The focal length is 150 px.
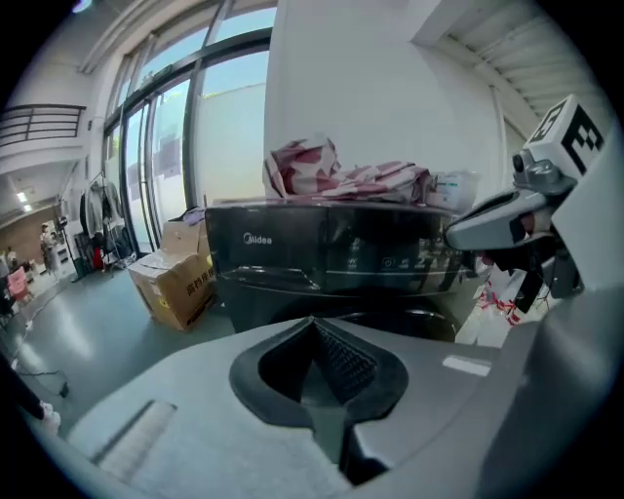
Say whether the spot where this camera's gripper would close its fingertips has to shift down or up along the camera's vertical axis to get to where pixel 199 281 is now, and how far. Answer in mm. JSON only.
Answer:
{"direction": "down", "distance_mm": 219}

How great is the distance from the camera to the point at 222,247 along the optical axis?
0.740ft

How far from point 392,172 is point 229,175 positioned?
140.6 cm

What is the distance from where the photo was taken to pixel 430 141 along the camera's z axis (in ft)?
2.626

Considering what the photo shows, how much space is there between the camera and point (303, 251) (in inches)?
8.15

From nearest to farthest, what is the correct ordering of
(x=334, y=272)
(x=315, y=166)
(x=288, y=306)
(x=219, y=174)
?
(x=334, y=272)
(x=288, y=306)
(x=315, y=166)
(x=219, y=174)

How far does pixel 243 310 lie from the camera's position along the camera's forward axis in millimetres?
273

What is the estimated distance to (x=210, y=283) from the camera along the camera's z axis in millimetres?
1110

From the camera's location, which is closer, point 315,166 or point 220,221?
point 220,221

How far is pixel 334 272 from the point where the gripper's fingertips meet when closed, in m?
0.101

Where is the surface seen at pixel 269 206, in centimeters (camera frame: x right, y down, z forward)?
(-5.7, -5.5, 19.3)

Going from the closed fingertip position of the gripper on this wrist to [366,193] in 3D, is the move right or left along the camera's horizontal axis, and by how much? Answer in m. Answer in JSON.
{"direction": "right", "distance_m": 0.101}

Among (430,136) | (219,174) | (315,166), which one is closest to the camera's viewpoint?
(315,166)

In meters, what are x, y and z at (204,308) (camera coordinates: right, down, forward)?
(-0.929, 0.542, 1.055)

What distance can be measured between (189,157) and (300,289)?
6.025ft

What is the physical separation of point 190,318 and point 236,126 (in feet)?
5.576

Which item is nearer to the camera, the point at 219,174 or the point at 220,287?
the point at 220,287

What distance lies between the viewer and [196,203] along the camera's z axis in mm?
1301

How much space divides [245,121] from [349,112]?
932 millimetres

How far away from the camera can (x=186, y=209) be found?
1.313 m

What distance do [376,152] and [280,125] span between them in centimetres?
68.8

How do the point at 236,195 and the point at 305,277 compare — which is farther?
the point at 236,195

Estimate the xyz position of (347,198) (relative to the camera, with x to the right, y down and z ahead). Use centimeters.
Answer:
(7.1, -9.4, 27.6)

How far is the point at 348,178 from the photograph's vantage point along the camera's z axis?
1.122 ft

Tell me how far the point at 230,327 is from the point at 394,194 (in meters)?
1.271

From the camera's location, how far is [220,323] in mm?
975

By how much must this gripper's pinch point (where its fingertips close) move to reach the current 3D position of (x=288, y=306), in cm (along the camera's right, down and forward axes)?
(-5.0, 5.5, 14.0)
